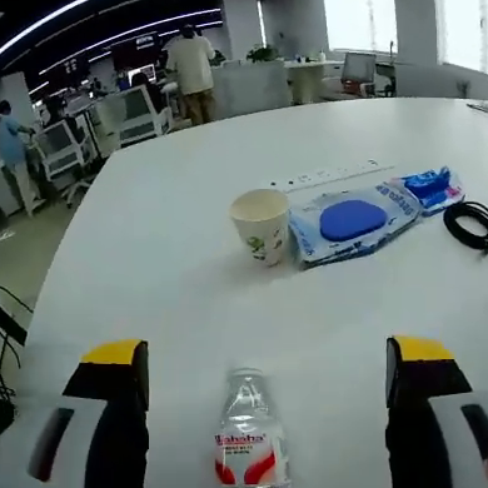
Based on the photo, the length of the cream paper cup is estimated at 8.8 centimeters.
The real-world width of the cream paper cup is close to 6.1 centimeters.
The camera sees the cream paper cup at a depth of 33.0 centimeters.
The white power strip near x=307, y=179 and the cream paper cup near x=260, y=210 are 20.4 centimeters apart.
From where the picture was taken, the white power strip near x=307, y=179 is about 50.2 centimeters away.
